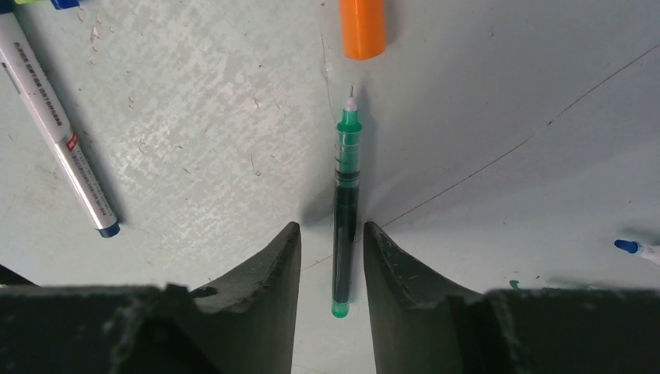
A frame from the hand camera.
Tell me the sideways offset of the orange pen near (x=360, y=37) relative to the end effector. I need it in millimetres. Tell me briefly. -> Roughly 9 millimetres to the right for the orange pen near (x=360, y=37).
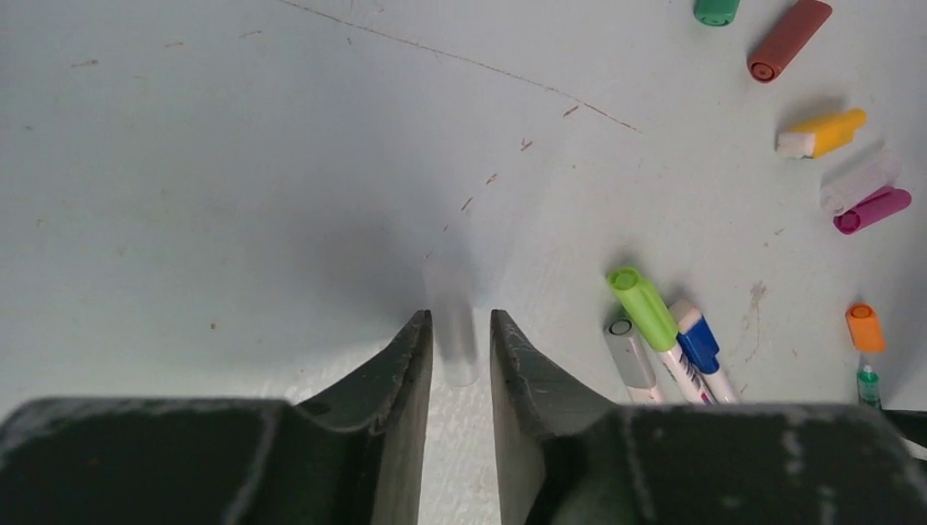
Tell me the sideways offset of the orange cap near (x=860, y=314) relative to the end effector. I need it in millimetres. Tell me briefly. -> Roughly 216 millimetres to the right for the orange cap near (x=860, y=314).
